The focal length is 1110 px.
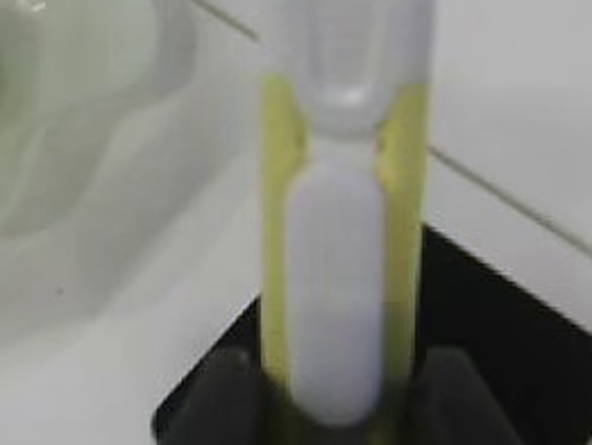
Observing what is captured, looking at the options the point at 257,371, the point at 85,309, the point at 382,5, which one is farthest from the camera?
the point at 85,309

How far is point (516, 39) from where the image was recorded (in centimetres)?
41.2

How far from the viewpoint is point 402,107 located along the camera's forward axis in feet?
0.30

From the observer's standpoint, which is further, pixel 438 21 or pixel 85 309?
pixel 438 21

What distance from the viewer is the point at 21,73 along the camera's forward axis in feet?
1.34

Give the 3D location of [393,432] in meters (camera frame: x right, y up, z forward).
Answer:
(0.009, -0.020, 0.108)

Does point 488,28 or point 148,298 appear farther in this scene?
point 488,28

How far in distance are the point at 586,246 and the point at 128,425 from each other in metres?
0.16

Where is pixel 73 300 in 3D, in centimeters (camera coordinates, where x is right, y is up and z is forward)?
(-7.2, -2.5, 36.6)

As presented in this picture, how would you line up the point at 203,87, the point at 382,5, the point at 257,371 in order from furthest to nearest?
the point at 203,87, the point at 257,371, the point at 382,5

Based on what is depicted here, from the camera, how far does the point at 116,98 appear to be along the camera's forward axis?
1.334ft

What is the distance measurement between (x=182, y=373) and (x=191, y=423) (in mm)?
253

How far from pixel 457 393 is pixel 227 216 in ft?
0.91

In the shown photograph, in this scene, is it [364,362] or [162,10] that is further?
[162,10]

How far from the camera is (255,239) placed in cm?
37.4

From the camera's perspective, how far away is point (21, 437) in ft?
1.12

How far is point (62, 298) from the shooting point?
366mm

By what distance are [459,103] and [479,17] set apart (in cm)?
4.2

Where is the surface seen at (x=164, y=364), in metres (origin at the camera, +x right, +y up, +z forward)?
(-0.041, -0.044, 0.353)

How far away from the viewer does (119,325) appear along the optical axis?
360mm

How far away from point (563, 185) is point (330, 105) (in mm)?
301

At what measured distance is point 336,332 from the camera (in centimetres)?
10.0
